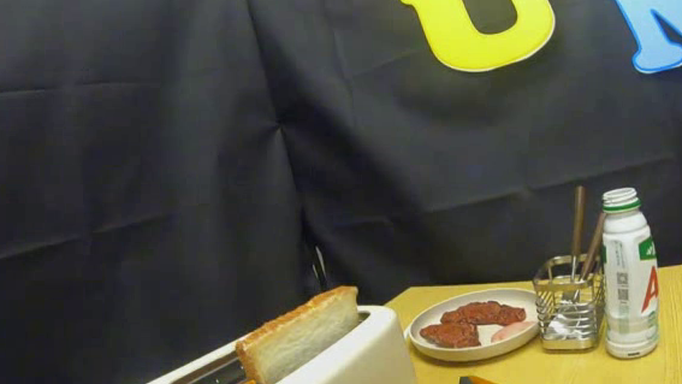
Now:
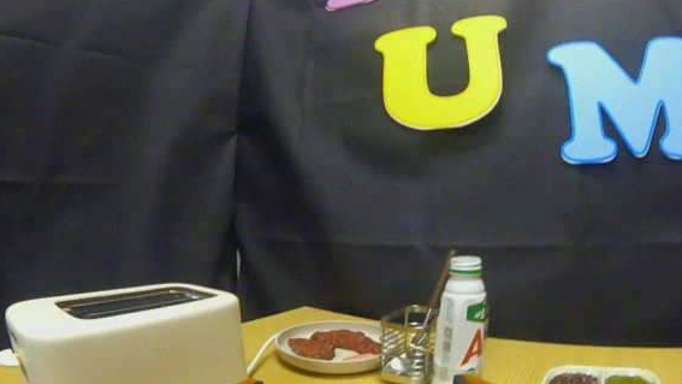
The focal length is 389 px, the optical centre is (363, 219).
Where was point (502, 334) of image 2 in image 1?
hidden
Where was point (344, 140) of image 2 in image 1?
[404, 103]
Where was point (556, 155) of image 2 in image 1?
[630, 69]
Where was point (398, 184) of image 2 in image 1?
[480, 136]
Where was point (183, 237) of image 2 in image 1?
[258, 249]
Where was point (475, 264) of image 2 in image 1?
[631, 196]
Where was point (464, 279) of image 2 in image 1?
[625, 216]
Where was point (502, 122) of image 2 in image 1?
[562, 47]
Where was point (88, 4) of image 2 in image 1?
[71, 34]
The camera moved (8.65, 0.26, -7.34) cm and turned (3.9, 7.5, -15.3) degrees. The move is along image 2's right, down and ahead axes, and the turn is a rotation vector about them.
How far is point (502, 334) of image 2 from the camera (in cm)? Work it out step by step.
Same point in image 1: hidden, so can't triangulate
Estimated depth ≈ 68.3 cm
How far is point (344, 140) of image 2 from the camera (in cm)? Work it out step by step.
Same point in image 1: (404, 103)
Lens distortion: too large to triangulate
Estimated depth ≈ 85.0 cm
